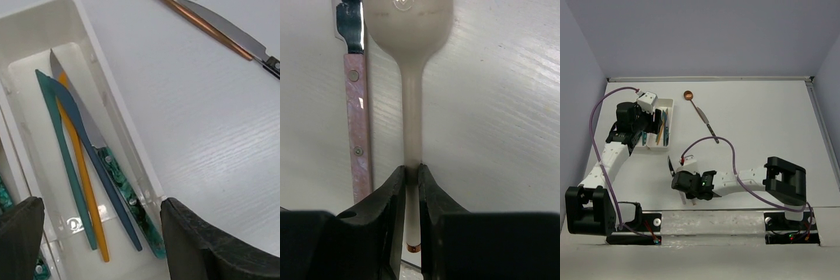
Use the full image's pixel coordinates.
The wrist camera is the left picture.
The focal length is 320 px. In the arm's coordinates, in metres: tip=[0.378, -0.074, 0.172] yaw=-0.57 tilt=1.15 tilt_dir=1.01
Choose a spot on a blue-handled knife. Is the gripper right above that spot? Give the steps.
Blue-handled knife: at (104, 173)
Where the gripper would land: (112, 225)
Offset right in the image ≈ -0.006 m
Offset up in the image ≈ 0.047 m
Image right, in the arm's axes = (cos(yaw), sin(yaw)) = (cos(-0.57), sin(-0.57)) = (0.842, -0.540)
Image up, in the arm's axes = (-sin(yaw), cos(yaw)) = (0.540, 0.842)
Move = offset right · image right + offset up · image up = -0.006 · (0.842, -0.540) + 0.047 · (0.540, 0.842) = (0.020, 0.043) m
New position = tip + move = (0.378, -0.074) + (0.020, 0.043) = (0.398, -0.031) m
Length of the move = √(0.020² + 0.043²) = 0.047 m
Lined up (within 0.02 m)? 0.047 ≥ 0.02, so no
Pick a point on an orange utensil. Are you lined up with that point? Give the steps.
Orange utensil: at (90, 198)
Where the gripper would land: (112, 225)
Offset right in the image ≈ -0.020 m
Offset up in the image ≈ 0.024 m
Image right, in the arm's axes = (cos(yaw), sin(yaw)) = (cos(-0.57), sin(-0.57)) = (0.842, -0.540)
Image up, in the arm's axes = (-sin(yaw), cos(yaw)) = (0.540, 0.842)
Move = offset right · image right + offset up · image up = -0.020 · (0.842, -0.540) + 0.024 · (0.540, 0.842) = (-0.004, 0.031) m
New position = tip + move = (0.378, -0.074) + (-0.004, 0.031) = (0.374, -0.043) m
Length of the move = √((-0.004)² + 0.031²) = 0.031 m
Lined up (within 0.02 m)? 0.031 ≥ 0.02, so no
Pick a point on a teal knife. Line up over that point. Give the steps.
Teal knife: at (66, 157)
Where the gripper would land: (112, 225)
Offset right in the image ≈ -0.043 m
Offset up in the image ≈ 0.064 m
Image right, in the arm's axes = (cos(yaw), sin(yaw)) = (cos(-0.57), sin(-0.57)) = (0.842, -0.540)
Image up, in the arm's axes = (-sin(yaw), cos(yaw)) = (0.540, 0.842)
Move = offset right · image right + offset up · image up = -0.043 · (0.842, -0.540) + 0.064 · (0.540, 0.842) = (-0.002, 0.077) m
New position = tip + move = (0.378, -0.074) + (-0.002, 0.077) = (0.376, 0.003) m
Length of the move = √((-0.002)² + 0.077²) = 0.077 m
Already lined up (within 0.02 m)? 0.077 ≥ 0.02, so no
